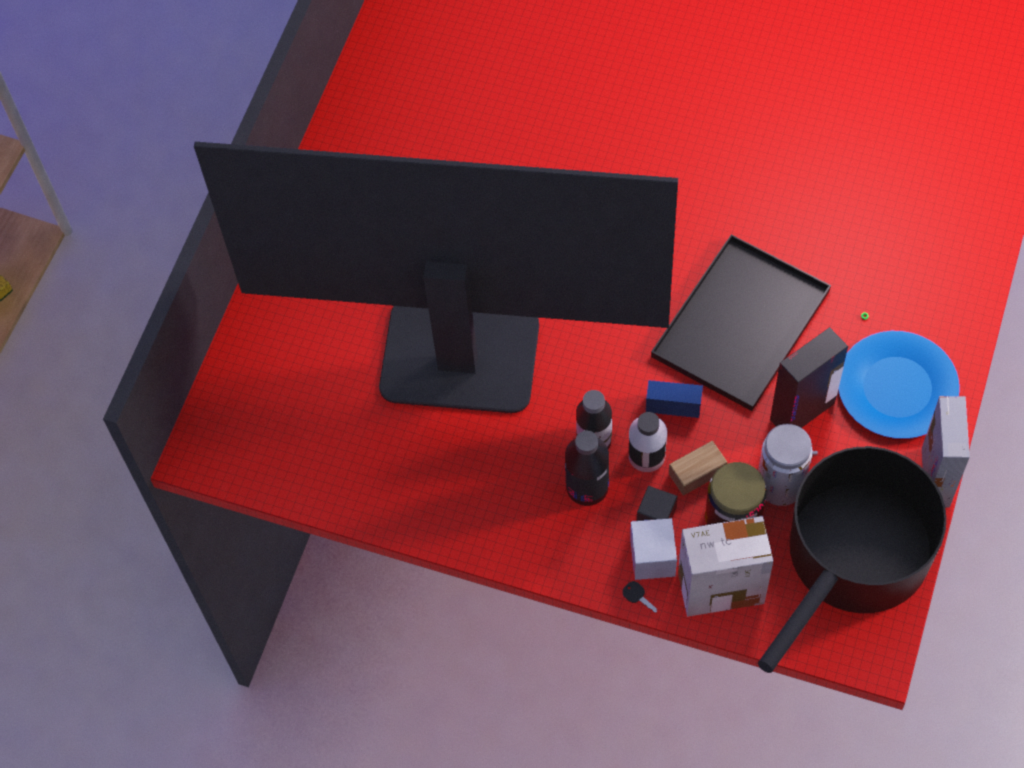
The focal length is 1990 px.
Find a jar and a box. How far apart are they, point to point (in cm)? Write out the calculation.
Jar: pixel (785, 463), depth ≈ 265.5 cm
Box: pixel (653, 549), depth ≈ 268.6 cm
Offset in the image plane ≈ 21.0 cm
Depth offset = 268.6 - 265.5 = 3.1 cm
Distance = sqrt(offset in the image plane^2 + depth offset^2) = sqrt(21.0^2 + 3.1^2) = 21.2 cm
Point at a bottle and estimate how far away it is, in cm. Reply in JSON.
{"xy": [647, 442], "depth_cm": 273.2}
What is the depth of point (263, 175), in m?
2.51
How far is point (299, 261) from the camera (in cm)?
269.3
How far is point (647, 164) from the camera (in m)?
3.04
